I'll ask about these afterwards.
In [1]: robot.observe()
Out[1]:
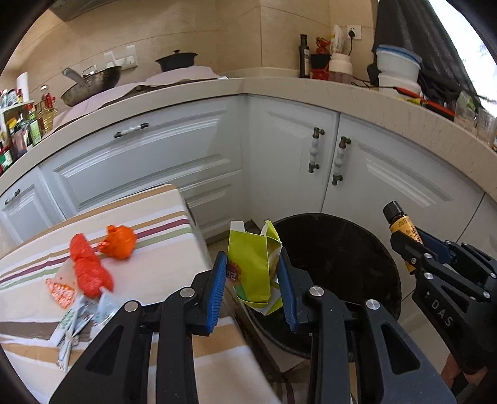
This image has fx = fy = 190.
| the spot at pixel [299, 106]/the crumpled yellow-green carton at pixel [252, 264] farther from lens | the spot at pixel [299, 106] |
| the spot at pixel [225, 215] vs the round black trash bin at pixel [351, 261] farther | the spot at pixel [225, 215] |
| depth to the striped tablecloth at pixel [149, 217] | 10.5 in |
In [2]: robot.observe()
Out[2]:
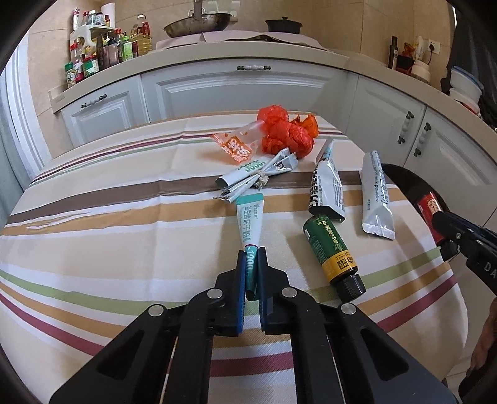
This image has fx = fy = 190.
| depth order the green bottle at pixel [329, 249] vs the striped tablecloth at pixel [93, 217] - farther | the striped tablecloth |
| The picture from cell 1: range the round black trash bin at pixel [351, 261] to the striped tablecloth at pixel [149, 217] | 15.2 in |
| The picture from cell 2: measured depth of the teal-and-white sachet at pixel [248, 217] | 5.8 in |
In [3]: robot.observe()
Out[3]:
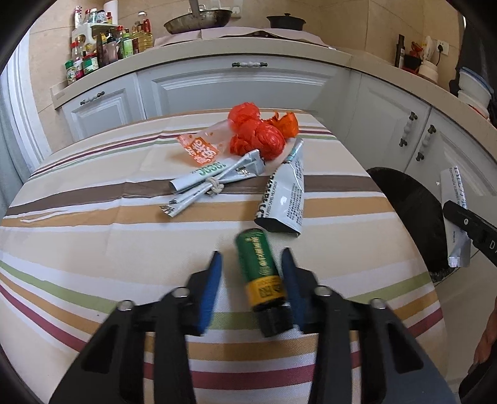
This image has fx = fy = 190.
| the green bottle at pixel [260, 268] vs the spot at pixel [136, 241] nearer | the green bottle at pixel [260, 268] |
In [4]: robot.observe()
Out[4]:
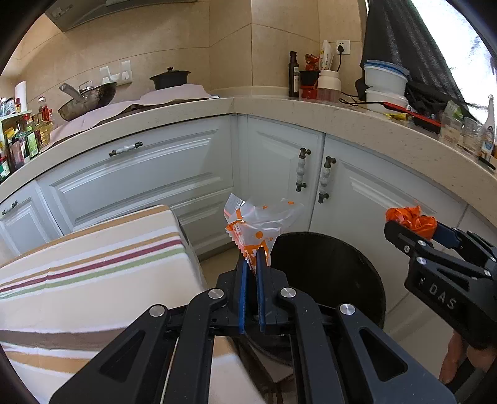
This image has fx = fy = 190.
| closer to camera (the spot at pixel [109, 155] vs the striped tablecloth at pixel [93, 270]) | the striped tablecloth at pixel [93, 270] |
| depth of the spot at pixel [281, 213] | 6.3 in |
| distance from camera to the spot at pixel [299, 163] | 17.5 in |
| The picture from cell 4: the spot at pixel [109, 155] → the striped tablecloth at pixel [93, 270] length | 16.2 in |
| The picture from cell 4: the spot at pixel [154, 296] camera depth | 7.6 in |
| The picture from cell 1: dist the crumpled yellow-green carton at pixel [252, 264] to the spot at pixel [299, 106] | 17.9 in |
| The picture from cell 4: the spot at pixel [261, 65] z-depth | 25.5 in |
